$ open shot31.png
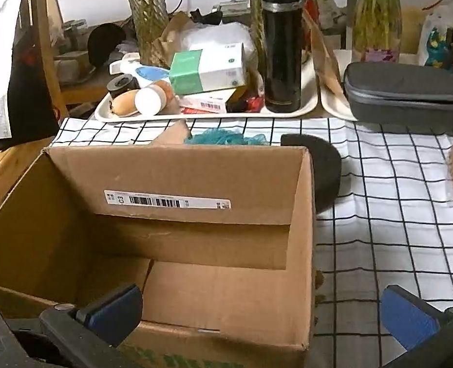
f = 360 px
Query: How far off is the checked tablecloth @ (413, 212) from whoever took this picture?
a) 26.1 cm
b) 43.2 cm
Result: b
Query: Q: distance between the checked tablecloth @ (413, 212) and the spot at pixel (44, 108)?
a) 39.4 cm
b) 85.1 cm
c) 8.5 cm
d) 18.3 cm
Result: b
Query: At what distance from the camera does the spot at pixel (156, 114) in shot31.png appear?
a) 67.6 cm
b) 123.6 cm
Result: a
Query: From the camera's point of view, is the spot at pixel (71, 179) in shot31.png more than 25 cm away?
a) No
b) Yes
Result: b
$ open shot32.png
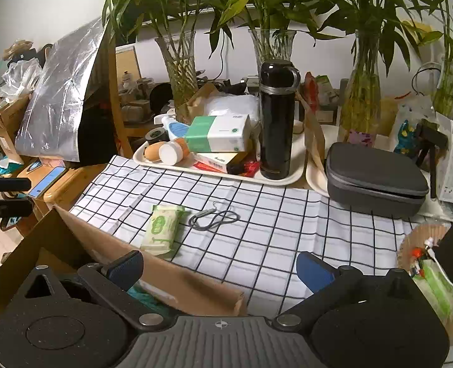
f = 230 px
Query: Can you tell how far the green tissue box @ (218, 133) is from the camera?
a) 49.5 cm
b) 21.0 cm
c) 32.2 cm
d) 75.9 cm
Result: a
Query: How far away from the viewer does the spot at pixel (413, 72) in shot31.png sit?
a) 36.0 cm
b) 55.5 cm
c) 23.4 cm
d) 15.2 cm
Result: b
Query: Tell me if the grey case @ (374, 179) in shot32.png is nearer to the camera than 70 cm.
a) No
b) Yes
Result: b
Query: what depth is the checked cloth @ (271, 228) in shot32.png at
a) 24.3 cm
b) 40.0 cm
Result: b
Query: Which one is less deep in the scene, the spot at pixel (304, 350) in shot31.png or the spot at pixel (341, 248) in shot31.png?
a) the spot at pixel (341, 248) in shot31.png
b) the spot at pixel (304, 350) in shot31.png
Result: b
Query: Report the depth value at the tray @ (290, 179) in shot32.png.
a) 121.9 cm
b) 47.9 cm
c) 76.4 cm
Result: b
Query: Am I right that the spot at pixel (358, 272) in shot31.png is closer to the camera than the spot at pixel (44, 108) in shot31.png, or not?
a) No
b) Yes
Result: b
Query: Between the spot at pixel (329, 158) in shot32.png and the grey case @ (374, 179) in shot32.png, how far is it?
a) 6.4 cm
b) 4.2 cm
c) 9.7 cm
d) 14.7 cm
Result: c
